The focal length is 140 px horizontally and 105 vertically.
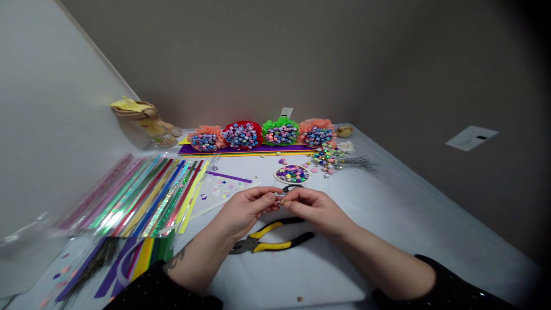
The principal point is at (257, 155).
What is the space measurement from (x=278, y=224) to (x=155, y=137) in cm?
47.7

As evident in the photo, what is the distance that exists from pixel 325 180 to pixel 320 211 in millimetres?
187

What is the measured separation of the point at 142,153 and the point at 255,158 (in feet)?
1.226

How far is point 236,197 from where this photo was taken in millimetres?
236

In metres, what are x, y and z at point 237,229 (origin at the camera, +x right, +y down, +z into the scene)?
(-0.030, 0.147, 0.201)

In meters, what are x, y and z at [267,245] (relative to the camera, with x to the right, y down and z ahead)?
(0.017, 0.208, 0.234)

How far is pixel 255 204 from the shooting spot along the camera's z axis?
214mm

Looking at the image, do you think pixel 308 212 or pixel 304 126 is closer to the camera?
pixel 308 212

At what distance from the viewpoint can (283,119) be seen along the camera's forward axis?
0.416m

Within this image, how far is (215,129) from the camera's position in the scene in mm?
403

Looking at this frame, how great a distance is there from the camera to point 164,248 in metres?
0.245

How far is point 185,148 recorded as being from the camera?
447 millimetres

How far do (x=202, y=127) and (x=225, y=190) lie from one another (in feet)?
0.822

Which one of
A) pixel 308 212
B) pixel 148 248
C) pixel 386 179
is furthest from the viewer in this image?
pixel 386 179

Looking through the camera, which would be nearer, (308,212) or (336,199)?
(308,212)

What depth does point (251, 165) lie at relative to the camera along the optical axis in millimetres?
397

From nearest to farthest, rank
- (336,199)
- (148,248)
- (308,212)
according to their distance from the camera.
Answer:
(308,212), (148,248), (336,199)

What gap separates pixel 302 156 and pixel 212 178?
278mm

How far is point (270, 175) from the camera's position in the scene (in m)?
0.368

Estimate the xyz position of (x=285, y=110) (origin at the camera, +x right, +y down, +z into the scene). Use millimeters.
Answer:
(102, -220, 506)

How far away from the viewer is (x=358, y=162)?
0.396m

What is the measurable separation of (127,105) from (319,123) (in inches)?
20.56
